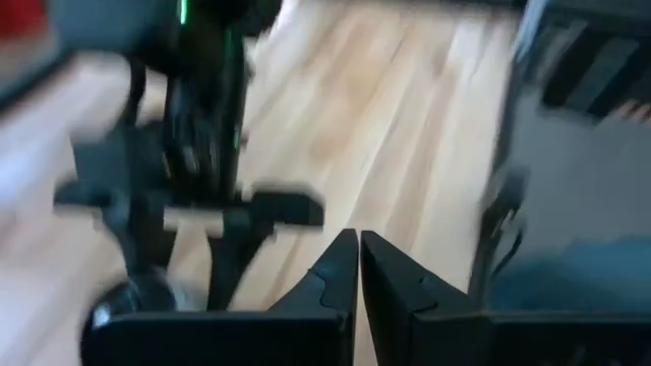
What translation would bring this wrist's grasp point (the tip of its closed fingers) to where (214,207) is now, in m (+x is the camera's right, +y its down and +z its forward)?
(-0.084, -0.005, 0.103)

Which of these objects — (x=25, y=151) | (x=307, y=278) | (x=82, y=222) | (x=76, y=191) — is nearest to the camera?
(x=307, y=278)

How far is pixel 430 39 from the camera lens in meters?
0.55

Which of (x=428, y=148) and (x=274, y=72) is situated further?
(x=274, y=72)

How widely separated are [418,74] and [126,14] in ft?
1.41

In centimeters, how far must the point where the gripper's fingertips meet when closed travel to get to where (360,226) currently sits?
26.6

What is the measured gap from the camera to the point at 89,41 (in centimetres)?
15.8

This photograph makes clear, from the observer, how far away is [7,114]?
1.619ft

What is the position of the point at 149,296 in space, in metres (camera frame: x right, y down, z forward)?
(-0.124, 0.077, 0.227)

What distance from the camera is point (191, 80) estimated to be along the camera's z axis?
0.664 ft

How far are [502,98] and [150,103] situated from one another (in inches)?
20.26

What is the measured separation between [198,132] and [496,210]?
32.4 centimetres

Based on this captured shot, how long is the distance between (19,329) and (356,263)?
0.42 m

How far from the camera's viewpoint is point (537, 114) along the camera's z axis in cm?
44.8

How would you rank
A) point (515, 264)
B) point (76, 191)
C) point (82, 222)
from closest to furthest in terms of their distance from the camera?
point (76, 191), point (515, 264), point (82, 222)

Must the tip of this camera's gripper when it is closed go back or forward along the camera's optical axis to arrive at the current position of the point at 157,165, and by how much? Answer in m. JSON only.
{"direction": "forward", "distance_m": 0.069}

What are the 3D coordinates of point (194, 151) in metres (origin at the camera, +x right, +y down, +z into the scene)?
(-0.077, -0.020, 0.190)

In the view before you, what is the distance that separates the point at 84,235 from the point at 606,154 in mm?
639

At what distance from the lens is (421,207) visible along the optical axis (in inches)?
14.99

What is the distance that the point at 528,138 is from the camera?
0.43m

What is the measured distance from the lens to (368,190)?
15.63 inches

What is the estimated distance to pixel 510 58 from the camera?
1.682ft

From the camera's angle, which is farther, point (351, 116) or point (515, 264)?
point (351, 116)

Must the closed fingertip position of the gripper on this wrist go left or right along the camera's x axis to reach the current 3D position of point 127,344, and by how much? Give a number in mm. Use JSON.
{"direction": "left", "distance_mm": 32}

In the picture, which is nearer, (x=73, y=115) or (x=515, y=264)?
(x=515, y=264)

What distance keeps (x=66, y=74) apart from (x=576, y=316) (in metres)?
0.71

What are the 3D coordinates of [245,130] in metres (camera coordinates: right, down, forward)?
(-0.115, -0.077, 0.456)
